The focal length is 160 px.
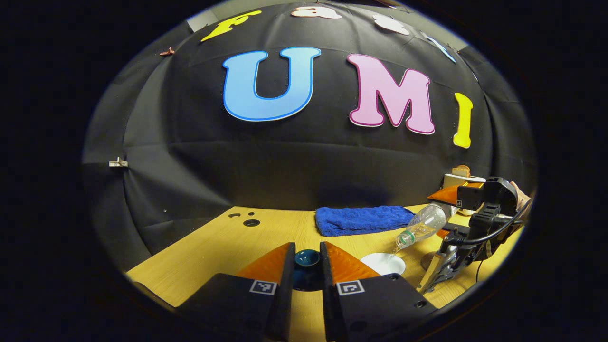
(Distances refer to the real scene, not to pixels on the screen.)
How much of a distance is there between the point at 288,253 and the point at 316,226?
1.108 ft

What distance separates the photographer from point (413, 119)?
38.0 cm

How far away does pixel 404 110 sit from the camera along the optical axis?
375mm

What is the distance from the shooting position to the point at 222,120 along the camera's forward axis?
40.2 centimetres

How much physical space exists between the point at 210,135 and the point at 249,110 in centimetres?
17.2

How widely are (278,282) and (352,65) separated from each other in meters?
0.568

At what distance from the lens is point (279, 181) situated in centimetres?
50.0

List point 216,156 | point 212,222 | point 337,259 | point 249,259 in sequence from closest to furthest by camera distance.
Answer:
point 337,259
point 249,259
point 212,222
point 216,156

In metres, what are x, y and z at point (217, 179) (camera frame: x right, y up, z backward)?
(-0.324, -0.028, -0.495)

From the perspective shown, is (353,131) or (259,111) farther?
(353,131)

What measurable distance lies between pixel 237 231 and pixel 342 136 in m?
0.444

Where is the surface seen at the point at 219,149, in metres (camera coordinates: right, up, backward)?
(-0.284, 0.089, -0.442)

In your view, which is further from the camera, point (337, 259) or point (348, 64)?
point (348, 64)

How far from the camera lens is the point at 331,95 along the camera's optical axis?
0.384 meters

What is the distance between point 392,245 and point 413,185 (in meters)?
0.307

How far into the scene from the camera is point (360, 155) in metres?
0.443

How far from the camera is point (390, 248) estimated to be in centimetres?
27.3

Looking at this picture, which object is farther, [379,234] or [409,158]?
[409,158]

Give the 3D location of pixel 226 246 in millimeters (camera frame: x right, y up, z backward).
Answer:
(-187, -203, -287)

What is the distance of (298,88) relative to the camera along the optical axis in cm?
37.1

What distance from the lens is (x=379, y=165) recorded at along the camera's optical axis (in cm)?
45.0

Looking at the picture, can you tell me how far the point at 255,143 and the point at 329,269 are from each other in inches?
16.91

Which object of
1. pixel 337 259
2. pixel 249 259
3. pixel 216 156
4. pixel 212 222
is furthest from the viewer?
pixel 216 156
